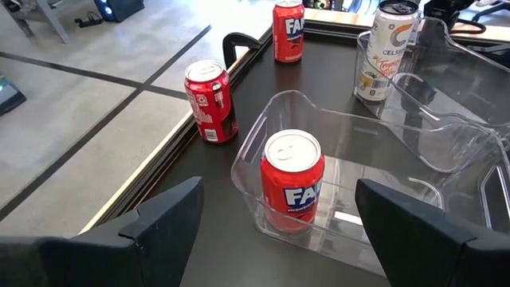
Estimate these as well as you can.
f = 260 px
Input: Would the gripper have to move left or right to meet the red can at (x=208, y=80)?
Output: left
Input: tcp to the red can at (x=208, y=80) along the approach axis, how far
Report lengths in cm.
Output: approximately 26 cm
